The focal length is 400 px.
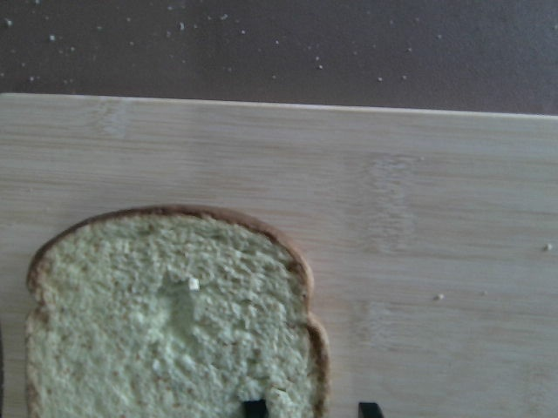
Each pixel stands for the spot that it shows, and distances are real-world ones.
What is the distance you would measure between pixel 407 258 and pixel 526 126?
6.5 cm

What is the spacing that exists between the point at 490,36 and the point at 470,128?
44 millimetres

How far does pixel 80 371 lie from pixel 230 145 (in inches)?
3.99

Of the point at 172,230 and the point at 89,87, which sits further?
the point at 89,87

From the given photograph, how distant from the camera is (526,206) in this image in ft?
0.493

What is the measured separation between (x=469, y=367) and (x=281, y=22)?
0.518ft

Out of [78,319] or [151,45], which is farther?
[151,45]

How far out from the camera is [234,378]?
5.94 inches

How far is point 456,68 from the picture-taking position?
0.163m

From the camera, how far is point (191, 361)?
15.0 cm

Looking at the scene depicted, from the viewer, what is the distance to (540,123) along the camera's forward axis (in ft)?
0.484

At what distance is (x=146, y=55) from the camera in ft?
0.568

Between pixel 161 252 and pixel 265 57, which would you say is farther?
pixel 265 57

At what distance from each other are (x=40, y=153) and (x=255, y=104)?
88 mm

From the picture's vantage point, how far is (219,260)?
0.144 metres

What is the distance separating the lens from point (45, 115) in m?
0.158

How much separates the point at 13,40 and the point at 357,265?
178 mm

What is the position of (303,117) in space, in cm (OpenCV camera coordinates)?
(0.9, -3.4, 15.2)

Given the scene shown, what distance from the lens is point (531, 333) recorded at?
0.155 metres

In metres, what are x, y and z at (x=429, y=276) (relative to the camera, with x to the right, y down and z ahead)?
(0.057, 0.026, 0.155)

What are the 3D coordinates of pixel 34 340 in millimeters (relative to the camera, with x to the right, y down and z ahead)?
(-91, 49, 149)
